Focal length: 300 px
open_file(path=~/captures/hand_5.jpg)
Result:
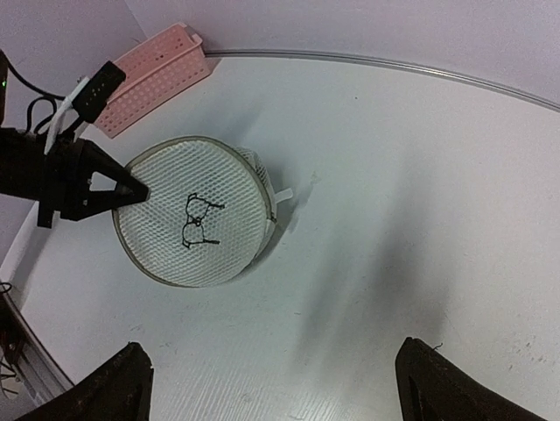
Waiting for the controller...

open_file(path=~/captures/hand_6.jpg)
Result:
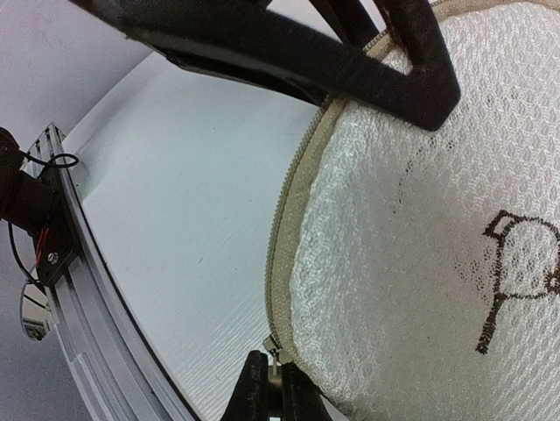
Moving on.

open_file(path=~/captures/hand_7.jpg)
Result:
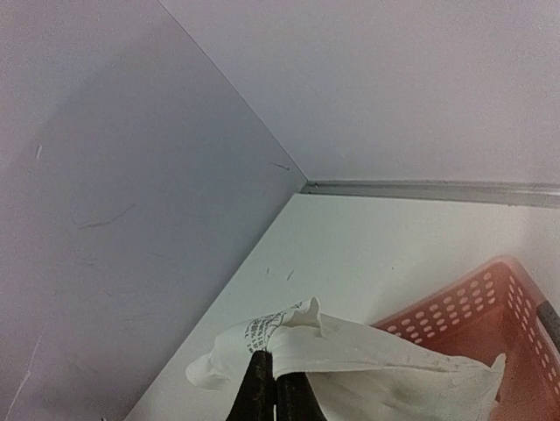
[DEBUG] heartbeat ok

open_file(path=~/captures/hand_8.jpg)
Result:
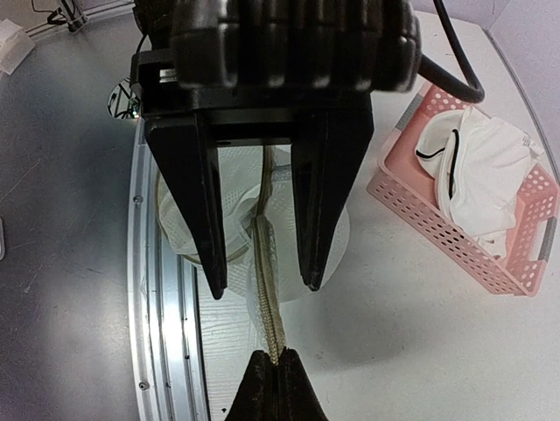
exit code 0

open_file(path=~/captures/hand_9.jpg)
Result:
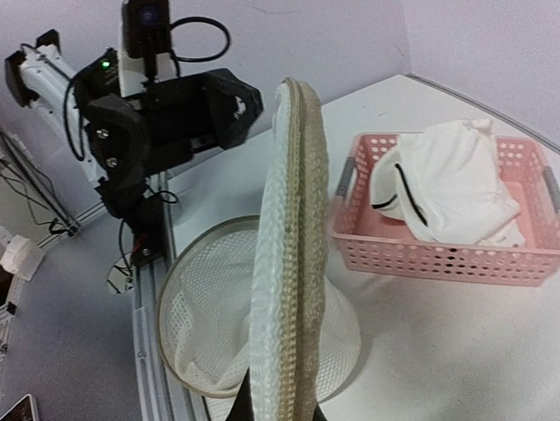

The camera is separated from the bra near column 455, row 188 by 34.9 centimeters.
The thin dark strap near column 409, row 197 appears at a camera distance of 34.2 centimeters.
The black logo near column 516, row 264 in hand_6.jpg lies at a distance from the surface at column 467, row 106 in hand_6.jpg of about 4.5 centimeters.
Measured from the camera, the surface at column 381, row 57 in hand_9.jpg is 71.8 centimeters away.
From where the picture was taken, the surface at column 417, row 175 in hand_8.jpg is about 41.1 centimeters away.
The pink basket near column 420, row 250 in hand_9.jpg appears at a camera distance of 29.6 centimeters.
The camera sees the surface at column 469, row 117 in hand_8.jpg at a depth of 34.3 centimeters.
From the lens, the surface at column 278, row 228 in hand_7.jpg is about 64.6 centimeters away.
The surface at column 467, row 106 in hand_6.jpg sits 6.9 centimeters from the camera.
